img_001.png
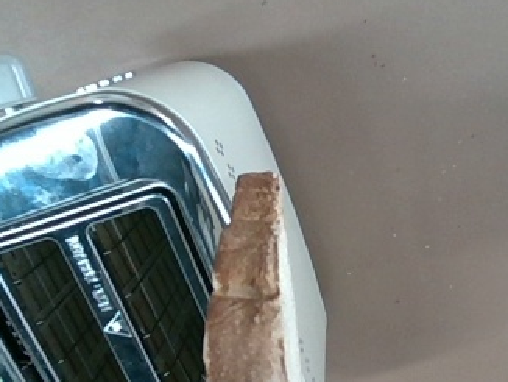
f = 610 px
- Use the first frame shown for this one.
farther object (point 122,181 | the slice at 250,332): point 122,181
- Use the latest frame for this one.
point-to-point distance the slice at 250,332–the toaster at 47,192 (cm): 18.9
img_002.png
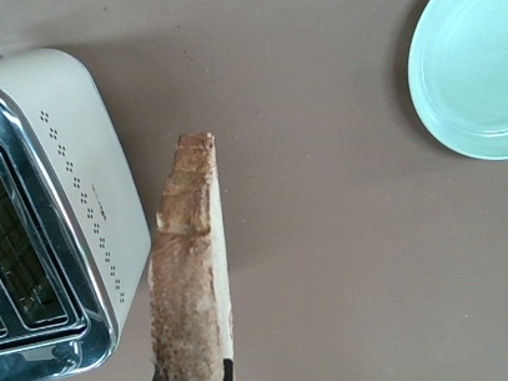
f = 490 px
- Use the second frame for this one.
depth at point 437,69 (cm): 47.3
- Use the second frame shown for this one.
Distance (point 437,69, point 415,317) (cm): 29.9
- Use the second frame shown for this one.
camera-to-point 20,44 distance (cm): 45.9
